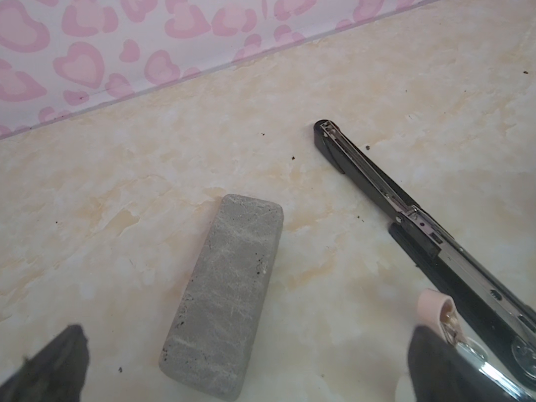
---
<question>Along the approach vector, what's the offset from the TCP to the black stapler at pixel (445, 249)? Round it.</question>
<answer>~16 cm.</answer>
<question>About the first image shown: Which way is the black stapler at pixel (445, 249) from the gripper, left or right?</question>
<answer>Right.</answer>
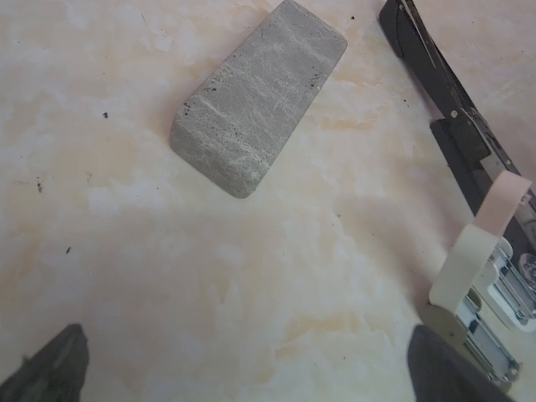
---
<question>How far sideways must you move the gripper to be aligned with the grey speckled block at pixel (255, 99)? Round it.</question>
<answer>1 cm to the right.</answer>
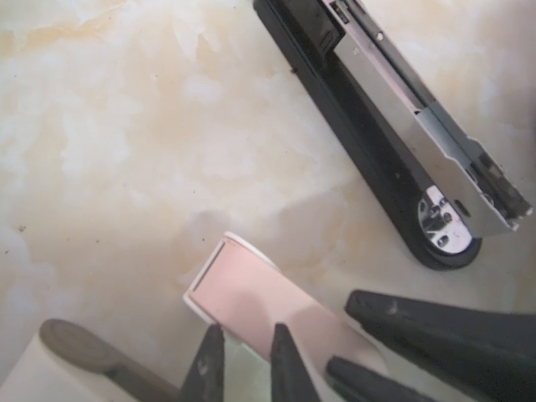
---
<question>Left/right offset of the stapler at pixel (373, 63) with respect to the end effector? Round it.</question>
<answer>6 cm to the right.</answer>
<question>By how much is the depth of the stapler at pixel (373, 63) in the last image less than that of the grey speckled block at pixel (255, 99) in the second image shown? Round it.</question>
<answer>8 cm.</answer>
